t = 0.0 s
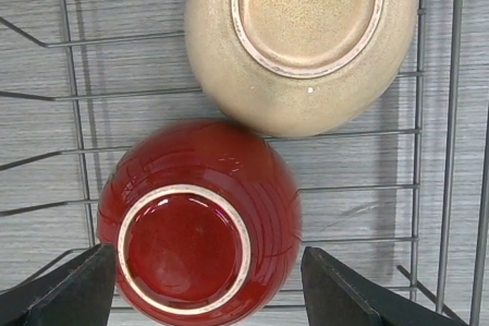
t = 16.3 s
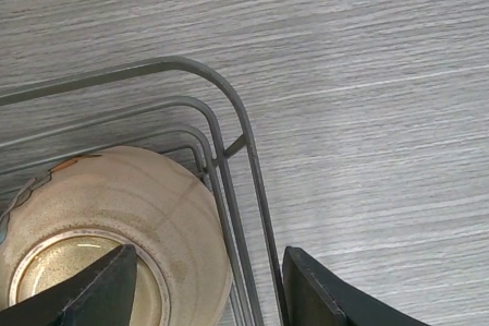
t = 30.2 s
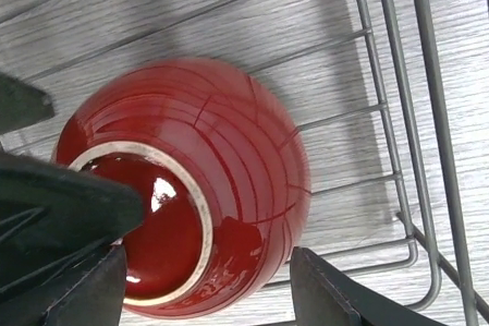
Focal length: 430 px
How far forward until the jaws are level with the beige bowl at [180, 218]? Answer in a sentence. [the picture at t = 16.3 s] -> I'd say 0.7 inches.
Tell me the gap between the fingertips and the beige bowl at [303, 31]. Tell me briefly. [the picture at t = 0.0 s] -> roughly 3.8 inches
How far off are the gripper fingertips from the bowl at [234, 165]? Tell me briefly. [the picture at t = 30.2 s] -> About 1.3 inches straight-line.
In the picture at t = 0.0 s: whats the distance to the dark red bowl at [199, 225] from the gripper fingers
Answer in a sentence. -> Distance is 1.4 inches.
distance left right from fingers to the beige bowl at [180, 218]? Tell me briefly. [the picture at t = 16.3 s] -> 0.4 inches left, roughly.
